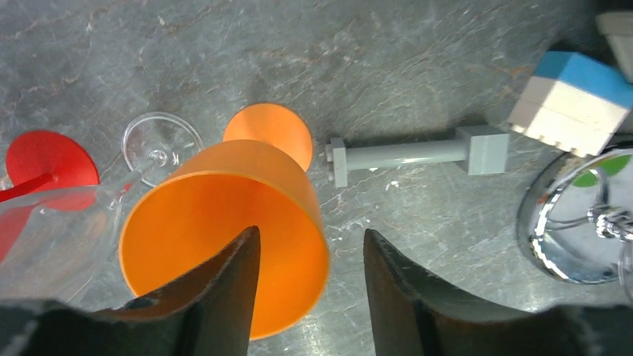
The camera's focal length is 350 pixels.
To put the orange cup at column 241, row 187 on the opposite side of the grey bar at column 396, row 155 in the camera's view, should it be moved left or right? right
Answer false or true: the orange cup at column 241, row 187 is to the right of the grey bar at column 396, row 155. false
